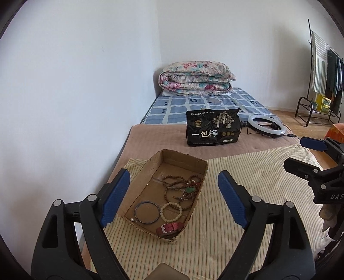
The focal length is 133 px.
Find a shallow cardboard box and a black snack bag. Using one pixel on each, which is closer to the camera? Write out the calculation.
Shallow cardboard box: at (183, 161), depth ≈ 43.3 cm
Black snack bag: at (212, 129), depth ≈ 53.7 cm
Depths: 43.3 < 53.7
Answer: shallow cardboard box
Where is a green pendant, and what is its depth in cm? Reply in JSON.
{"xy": [189, 190], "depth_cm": 35.4}
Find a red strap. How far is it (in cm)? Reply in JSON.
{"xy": [169, 227], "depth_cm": 23.1}
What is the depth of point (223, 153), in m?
0.507
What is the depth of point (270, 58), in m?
1.250
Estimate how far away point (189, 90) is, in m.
1.197
